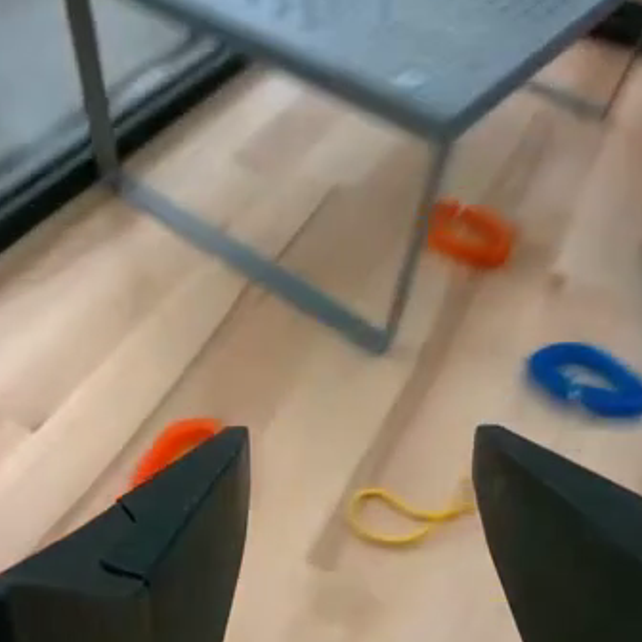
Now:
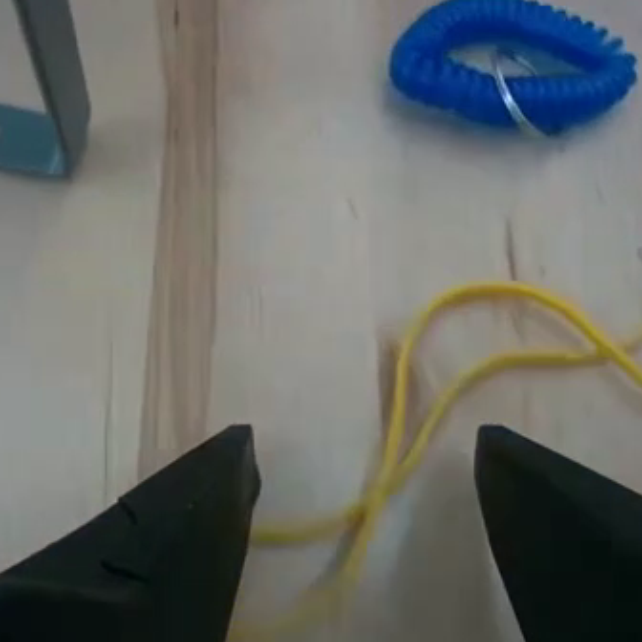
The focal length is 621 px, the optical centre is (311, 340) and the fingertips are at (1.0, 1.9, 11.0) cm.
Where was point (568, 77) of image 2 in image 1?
[612, 392]
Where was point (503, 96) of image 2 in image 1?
[573, 389]
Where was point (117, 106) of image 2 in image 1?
[408, 334]
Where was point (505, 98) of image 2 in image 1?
[573, 390]
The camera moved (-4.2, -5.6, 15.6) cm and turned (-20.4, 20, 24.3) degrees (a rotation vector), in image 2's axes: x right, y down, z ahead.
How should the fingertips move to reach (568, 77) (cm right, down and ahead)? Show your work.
In image 1: (612, 392)
Lens distortion: small
Corrected for the turn = (612, 392) rotated by (20.4, -20, -24.3) degrees = (338, 95)
Parallax in x = 338 - 568 = -230 px
Pixels from centre = 338 - 311 = 27 px
Depth = (focal length * move right - pixels from centre * move ahead) / parallax = (621 * (-4.2) - 27 * 15.6) / (-230) = (-2608.2 - 421.2) / (-230) = -3029.4 / (-230) = 13.2 cm
Right of the camera = (x - centre x) * depth / focal length = (568 - 311) * 13.2 / 621 = 5.5 cm
Down from the camera = (y - centre y) * depth / focal length = (77 - 340) * 13.2 / 621 = -5.6 cm
From the fingertips = (right, down, depth) - fingertips = (5.5, -5.6, 13.2) - (1.0, 1.9, 11.0) = (4.5, -7.5, 2.2) cm
Between the fingers? no
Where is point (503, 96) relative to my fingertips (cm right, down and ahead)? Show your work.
In image 1: (573, 389)
Lens distortion: small
Corrected for the turn = (573, 389) rotated by (20.4, -20, -24.3) degrees = (305, 106)
Parallax in x = 305 - 503 = -198 px
Pixels from centre = 305 - 311 = -6 px
Depth = (focal length * move right - pixels from centre * move ahead) / parallax = (621 * (-4.2) - (-6) * 15.6) / (-198) = (-2608.2 - (-93.6)) / (-198) = -2514.6 / (-198) = 12.7 cm
Right of the camera = (x - centre x) * depth / focal length = (503 - 311) * 12.7 / 621 = 3.9 cm
Down from the camera = (y - centre y) * depth / focal length = (96 - 340) * 12.7 / 621 = -5.0 cm
From the fingertips = (right, down, depth) - fingertips = (3.9, -5.0, 12.7) - (1.0, 1.9, 11.0) = (2.9, -6.9, 1.7) cm
Between the fingers? no
